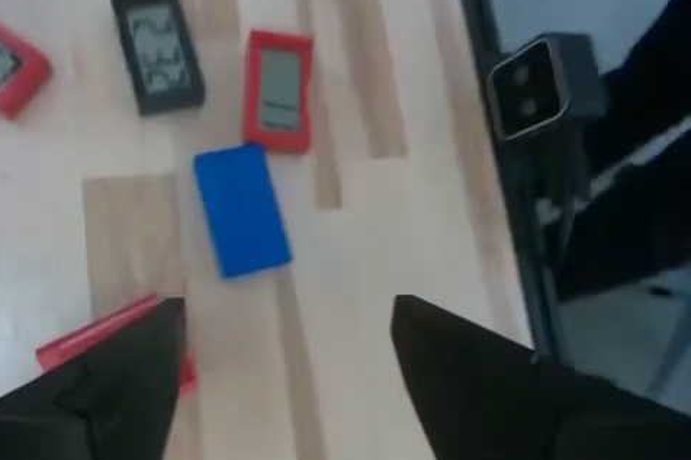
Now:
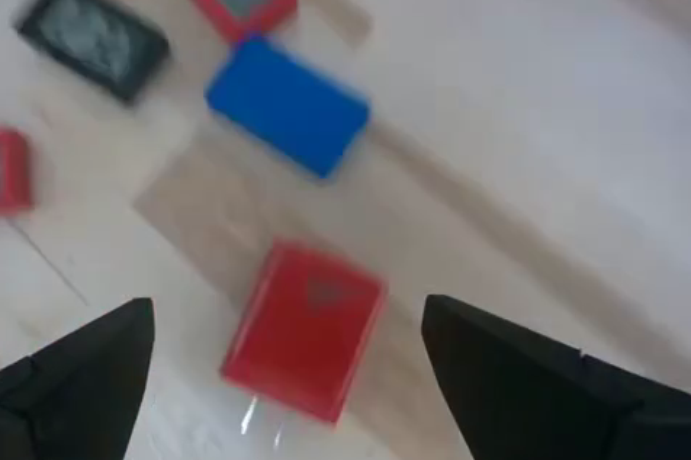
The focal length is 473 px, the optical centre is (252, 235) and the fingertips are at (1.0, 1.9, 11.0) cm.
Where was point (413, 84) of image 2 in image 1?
[330, 267]
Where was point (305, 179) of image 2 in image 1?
[215, 268]
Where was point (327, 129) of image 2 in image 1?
[254, 250]
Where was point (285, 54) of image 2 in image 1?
[270, 176]
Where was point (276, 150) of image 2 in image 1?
[210, 237]
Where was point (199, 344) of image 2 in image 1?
[42, 316]
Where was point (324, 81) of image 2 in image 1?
[279, 218]
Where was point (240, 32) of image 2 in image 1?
[254, 136]
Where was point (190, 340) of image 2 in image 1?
[40, 308]
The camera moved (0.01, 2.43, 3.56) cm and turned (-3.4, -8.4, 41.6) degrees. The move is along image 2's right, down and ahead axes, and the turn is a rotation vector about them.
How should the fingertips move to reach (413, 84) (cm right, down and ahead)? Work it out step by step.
Match in image 1: (330, 267)
Lens distortion: small
Corrected for the turn = (330, 267) rotated by (3.4, 8.4, -41.6) degrees = (389, 155)
Disparity in y = 155 − 84 = 71 px
Pixels from centre = 155 − 235 = -80 px
Depth = (focal length × move down − pixels from centre × move ahead) / disparity = (473 × 2.43 − (-80) × 3.56) / 71 = (1149.39 − (-284.8)) / 71 = 1434.19 / 71 = 20.2 cm
Right of the camera = (x − centre x) × depth / focal length = (413 − 252) × 20.2 / 473 = 6.9 cm
Down from the camera = (y − centre y) × depth / focal length = (84 − 235) × 20.2 / 473 = -6.4 cm
Offset = (right, down, depth) − fingertips = (6.9, -6.4, 20.2) − (1.0, 1.9, 11.0) = (5.9, -8.3, 9.2) cm
Would the fingertips close on that exact spot? no
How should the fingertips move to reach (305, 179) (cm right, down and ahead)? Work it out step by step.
Match in image 1: (215, 268)
Lens distortion: small
Corrected for the turn = (215, 268) rotated by (3.4, 8.4, -41.6) degrees = (300, 234)
Disparity in y = 234 − 179 = 55 px
Pixels from centre = 234 − 235 = -1 px
Depth = (focal length × move down − pixels from centre × move ahead) / disparity = (473 × 2.43 − (-1) × 3.56) / 55 = (1149.39 − (-3.56)) / 55 = 1152.95 / 55 = 21.0 cm
Right of the camera = (x − centre x) × depth / focal length = (305 − 252) × 21.0 / 473 = 2.4 cm
Down from the camera = (y − centre y) × depth / focal length = (179 − 235) × 21.0 / 473 = -2.5 cm
Offset = (right, down, depth) − fingertips = (2.4, -2.5, 21.0) − (1.0, 1.9, 11.0) = (1.4, -4.4, 10.0) cm
Would the fingertips close on that exact spot? no
